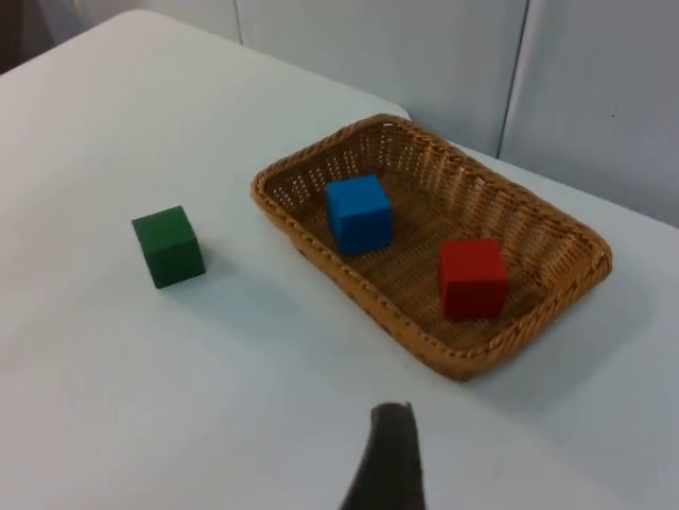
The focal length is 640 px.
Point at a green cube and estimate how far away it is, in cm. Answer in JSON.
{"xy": [168, 245], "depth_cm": 57.5}
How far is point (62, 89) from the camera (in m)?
0.84
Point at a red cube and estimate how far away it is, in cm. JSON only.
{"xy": [472, 279], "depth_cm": 52.1}
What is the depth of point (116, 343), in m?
0.56
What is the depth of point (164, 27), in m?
0.95
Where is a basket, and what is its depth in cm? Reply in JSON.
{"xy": [508, 351], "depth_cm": 47.3}
